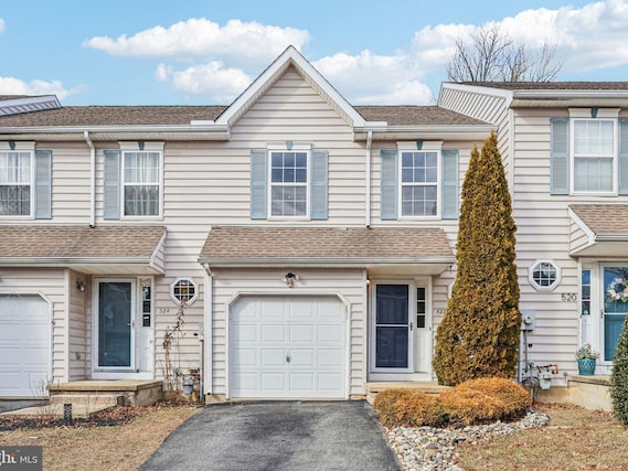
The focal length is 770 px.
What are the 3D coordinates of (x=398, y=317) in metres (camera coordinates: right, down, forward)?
(1.66, 1.60, 14.97)

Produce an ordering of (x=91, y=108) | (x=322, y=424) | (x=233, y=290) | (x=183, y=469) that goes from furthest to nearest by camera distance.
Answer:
1. (x=91, y=108)
2. (x=233, y=290)
3. (x=322, y=424)
4. (x=183, y=469)

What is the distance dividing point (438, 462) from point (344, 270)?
544 cm

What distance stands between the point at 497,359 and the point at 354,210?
401cm

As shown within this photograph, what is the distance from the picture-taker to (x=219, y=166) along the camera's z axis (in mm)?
15098

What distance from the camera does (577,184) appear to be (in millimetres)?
14156

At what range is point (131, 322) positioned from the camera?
49.5 ft

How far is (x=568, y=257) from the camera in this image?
14126 mm

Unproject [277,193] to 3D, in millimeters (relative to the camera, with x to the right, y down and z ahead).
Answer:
(-714, -822, 15036)

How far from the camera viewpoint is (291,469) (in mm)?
8924

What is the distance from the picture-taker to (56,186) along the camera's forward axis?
49.9 ft

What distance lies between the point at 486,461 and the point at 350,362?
511 centimetres

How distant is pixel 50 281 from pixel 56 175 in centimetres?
223

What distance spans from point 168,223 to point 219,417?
4568 mm

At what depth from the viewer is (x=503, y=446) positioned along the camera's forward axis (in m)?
9.59

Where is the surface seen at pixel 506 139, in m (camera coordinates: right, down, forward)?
(3.61, -1.81, 14.40)

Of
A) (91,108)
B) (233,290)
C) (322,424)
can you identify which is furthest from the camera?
(91,108)

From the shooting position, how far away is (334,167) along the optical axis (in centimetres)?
1501

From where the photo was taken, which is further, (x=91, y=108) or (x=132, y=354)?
(x=91, y=108)

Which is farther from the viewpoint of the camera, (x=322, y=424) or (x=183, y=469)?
(x=322, y=424)

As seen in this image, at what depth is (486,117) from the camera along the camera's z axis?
50.9 feet

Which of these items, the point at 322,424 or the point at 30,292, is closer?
the point at 322,424

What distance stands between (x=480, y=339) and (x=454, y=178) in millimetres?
3439
